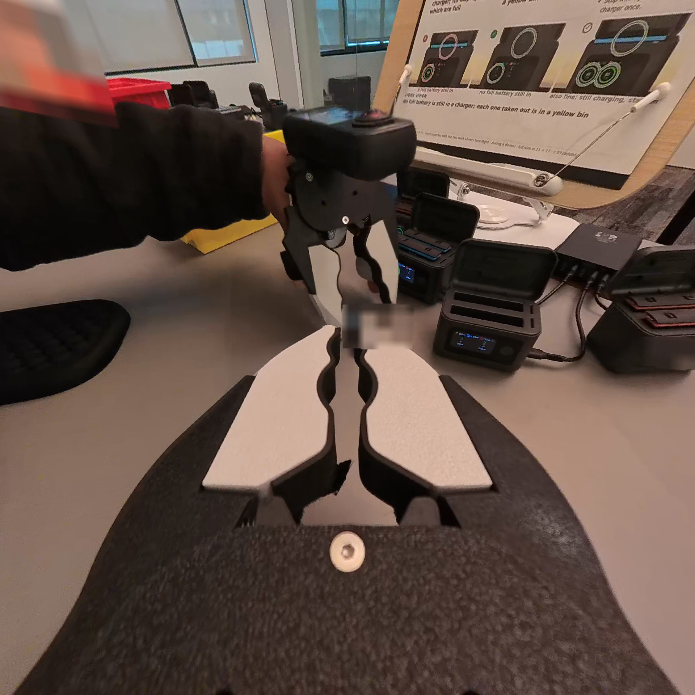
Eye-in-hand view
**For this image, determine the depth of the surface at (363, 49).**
Roughly 3.958 metres.

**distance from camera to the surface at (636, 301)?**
That's 0.231 metres.

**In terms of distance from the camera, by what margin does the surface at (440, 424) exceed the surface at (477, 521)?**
It's 0.021 metres deeper.

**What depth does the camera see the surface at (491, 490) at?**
About 0.063 metres.

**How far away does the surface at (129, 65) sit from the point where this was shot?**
Its depth is about 2.774 metres.

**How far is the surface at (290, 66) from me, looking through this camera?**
That's 3.403 metres.

